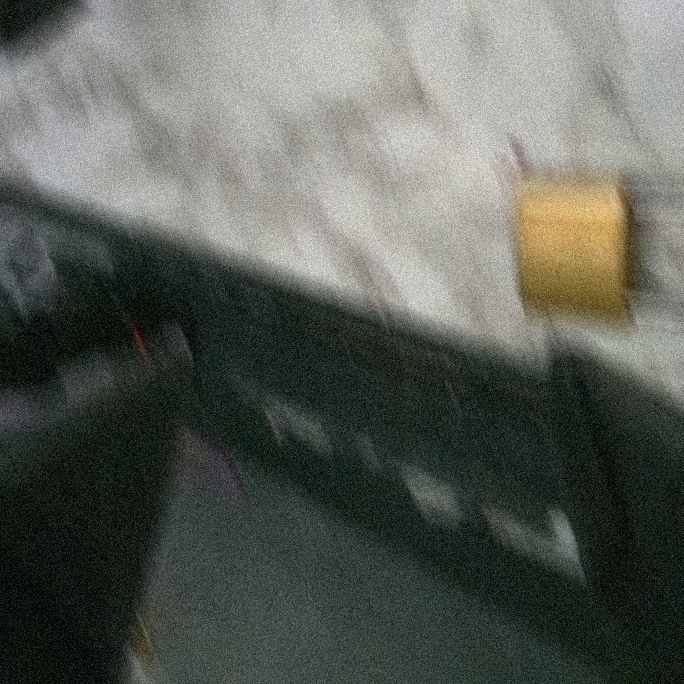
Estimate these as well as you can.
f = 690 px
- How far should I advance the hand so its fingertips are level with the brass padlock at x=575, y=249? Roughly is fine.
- Estimated 9cm.
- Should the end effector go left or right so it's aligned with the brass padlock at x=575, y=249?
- For the brass padlock at x=575, y=249, it's right.
